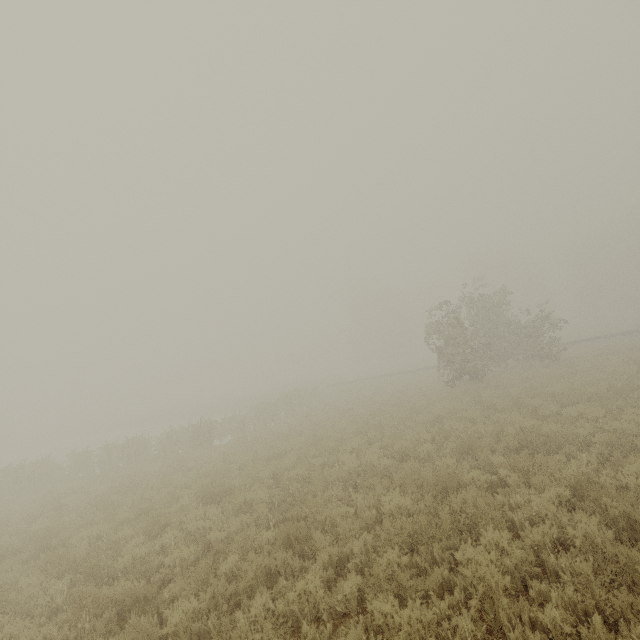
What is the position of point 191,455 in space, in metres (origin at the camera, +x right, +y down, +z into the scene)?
(-6.71, 7.08, 16.72)

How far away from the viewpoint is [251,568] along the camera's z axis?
18.2 ft

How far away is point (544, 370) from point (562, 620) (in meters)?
19.4

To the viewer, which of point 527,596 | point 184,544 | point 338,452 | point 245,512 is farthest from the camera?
point 338,452

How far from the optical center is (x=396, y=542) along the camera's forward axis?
229 inches

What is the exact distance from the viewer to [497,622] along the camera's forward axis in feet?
13.5

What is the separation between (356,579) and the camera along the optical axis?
4.87 meters

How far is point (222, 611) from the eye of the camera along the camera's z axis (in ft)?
18.0

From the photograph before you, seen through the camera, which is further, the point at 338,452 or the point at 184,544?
the point at 338,452

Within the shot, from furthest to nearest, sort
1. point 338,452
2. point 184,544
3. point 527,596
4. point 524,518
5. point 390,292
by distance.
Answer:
point 390,292 → point 338,452 → point 184,544 → point 524,518 → point 527,596

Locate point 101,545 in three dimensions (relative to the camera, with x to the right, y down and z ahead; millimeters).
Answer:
(-5708, 5891, 8359)

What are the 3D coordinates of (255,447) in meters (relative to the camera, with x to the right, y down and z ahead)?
(-3.05, 6.02, 15.12)

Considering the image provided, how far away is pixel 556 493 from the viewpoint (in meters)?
6.43

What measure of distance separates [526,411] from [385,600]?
11327mm

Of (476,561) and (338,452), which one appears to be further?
(338,452)

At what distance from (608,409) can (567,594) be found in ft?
30.7

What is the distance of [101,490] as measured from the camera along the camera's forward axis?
42.7 feet

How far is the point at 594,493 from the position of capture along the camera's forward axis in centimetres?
555

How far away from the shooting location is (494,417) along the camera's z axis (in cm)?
1203
